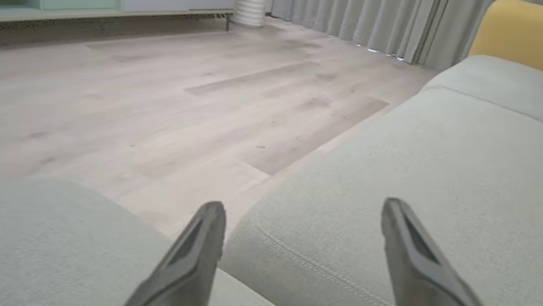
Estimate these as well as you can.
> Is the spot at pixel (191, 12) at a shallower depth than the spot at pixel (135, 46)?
no
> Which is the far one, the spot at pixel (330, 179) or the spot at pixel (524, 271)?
spot at pixel (330, 179)
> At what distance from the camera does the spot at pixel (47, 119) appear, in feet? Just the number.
4.7
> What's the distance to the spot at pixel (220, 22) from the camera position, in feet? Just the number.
11.2
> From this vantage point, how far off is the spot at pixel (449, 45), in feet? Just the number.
10.8
